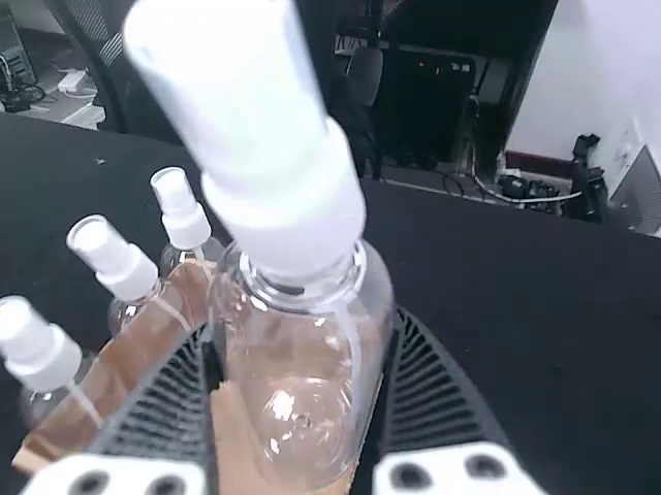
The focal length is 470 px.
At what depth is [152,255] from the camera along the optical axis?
37.6 cm

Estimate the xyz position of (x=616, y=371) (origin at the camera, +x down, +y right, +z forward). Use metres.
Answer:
(0.086, 0.192, 0.310)

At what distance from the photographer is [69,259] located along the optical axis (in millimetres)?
373

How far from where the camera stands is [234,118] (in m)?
0.06

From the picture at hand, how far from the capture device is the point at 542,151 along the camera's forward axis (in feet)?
4.88

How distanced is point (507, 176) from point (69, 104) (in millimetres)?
1510

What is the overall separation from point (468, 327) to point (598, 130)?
4.178ft

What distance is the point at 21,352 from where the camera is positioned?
17.3cm

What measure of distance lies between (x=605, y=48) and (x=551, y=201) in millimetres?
414

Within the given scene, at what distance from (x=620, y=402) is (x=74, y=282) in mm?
387

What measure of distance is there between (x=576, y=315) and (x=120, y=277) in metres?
0.31

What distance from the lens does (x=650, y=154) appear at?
1.02 metres

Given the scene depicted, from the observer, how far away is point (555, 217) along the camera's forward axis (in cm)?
41.0

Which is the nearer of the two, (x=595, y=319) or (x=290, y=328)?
(x=290, y=328)

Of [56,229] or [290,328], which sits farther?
[56,229]

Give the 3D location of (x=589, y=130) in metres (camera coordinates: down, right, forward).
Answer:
(-0.322, 0.765, 1.362)

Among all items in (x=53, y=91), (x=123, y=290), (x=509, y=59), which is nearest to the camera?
(x=123, y=290)

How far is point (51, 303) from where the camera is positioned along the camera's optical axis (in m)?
0.34

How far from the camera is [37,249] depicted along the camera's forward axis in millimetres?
380

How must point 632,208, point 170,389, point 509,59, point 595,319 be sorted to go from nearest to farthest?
point 170,389 < point 595,319 < point 632,208 < point 509,59

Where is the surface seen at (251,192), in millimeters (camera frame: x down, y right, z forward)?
(-7, -11, 68)

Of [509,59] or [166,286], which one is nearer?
[166,286]

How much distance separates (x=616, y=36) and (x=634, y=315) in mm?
1149
